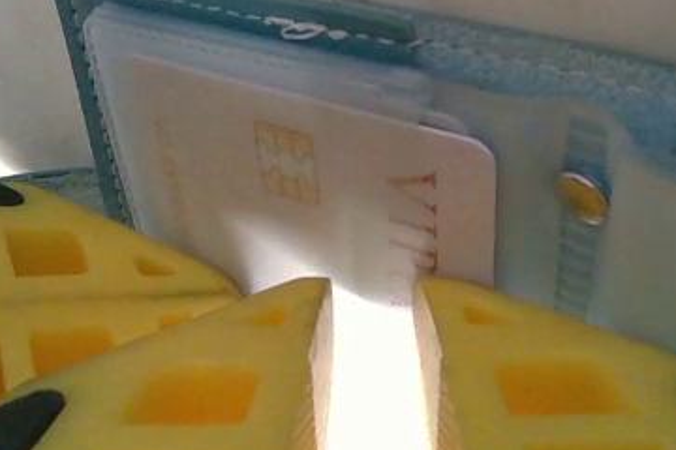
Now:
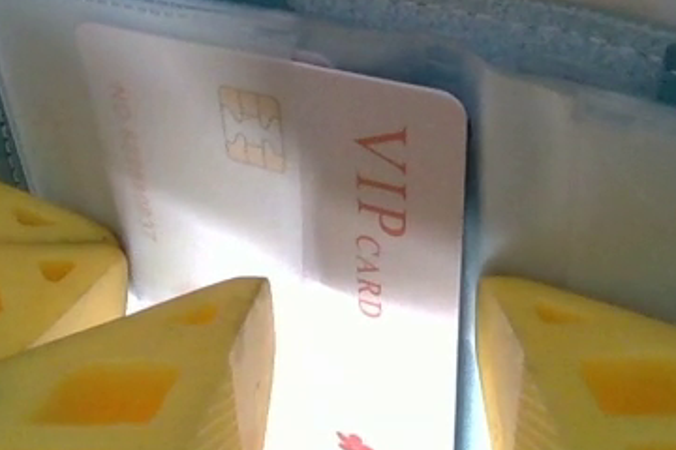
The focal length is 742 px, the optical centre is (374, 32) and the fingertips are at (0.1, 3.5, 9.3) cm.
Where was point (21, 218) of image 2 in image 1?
[141, 267]
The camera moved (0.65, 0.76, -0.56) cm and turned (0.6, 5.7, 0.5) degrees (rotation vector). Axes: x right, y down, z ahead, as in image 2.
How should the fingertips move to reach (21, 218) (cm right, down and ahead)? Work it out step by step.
Same point in image 1: (141, 267)
Lens distortion: small
With the camera's turn undone = (141, 267) rotated by (-0.6, -5.7, -0.5) degrees = (58, 287)
Parallax in y = 287 − 218 = 69 px
Pixels from centre = 287 − 32 = 255 px
Depth = (focal length × move down − pixels from centre × move ahead) / parallax = (742 × 0.76 − 255 × (-0.56)) / 69 = (563.92 − (-142.8)) / 69 = 706.72 / 69 = 10.2 cm
Right of the camera = (x − centre x) × depth / focal length = (21 − 374) × 10.2 / 742 = -4.9 cm
Down from the camera = (y − centre y) × depth / focal length = (218 − 32) × 10.2 / 742 = 2.6 cm
From the fingertips = (right, down, depth) − fingertips = (-4.9, 2.6, 10.2) − (0.1, 3.5, 9.3) = (-5.0, -0.9, 0.9) cm
Between the fingers? maybe
